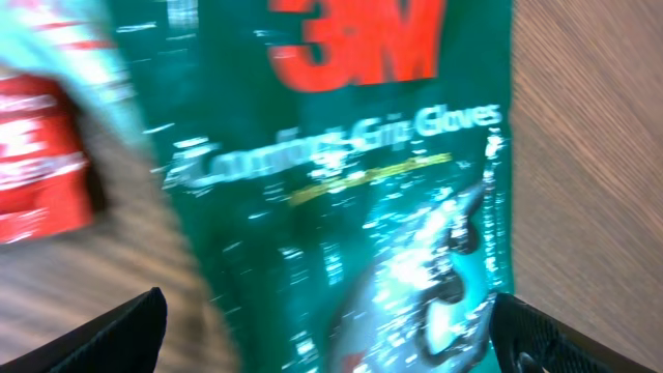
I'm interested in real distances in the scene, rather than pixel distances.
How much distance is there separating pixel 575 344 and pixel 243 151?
0.102 meters

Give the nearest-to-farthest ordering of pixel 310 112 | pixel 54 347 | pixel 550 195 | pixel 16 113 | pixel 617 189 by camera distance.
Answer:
pixel 54 347 < pixel 16 113 < pixel 310 112 < pixel 550 195 < pixel 617 189

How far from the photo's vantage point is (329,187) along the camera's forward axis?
130 mm

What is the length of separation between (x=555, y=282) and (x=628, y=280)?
65 millimetres

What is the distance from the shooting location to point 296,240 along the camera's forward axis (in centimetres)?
12.6

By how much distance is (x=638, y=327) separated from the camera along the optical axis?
0.211 metres

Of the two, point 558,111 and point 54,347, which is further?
point 558,111

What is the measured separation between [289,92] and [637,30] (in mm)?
230

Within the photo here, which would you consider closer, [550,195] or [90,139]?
[90,139]

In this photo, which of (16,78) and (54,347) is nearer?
(54,347)

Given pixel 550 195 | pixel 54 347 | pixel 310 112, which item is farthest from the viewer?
pixel 550 195

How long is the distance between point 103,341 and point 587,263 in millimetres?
233

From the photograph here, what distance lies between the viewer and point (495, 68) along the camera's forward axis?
162mm

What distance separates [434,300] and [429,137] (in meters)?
0.072

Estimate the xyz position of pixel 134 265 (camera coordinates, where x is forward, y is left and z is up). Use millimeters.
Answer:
(111, 65, -27)

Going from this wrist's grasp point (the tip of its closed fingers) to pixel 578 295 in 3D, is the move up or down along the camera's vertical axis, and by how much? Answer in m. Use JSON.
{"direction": "down", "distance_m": 0.028}

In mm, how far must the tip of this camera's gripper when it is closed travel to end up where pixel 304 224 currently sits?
39

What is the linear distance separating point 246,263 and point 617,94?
234 mm

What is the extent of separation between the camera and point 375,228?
0.137 m

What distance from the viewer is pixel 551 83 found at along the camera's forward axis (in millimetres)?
179

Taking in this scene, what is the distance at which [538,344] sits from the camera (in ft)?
0.242

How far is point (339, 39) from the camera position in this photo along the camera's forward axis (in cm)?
12.6

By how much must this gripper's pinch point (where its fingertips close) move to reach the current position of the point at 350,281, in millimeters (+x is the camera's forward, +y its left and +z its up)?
(40, -9, -3)

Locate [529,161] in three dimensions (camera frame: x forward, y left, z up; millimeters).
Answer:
(174, -105, 13)

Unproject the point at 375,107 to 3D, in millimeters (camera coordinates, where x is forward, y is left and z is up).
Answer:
(134, -19, 31)

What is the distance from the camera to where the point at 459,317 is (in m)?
0.152

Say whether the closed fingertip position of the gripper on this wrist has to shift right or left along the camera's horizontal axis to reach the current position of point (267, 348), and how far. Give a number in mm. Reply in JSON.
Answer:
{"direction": "left", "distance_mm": 22}
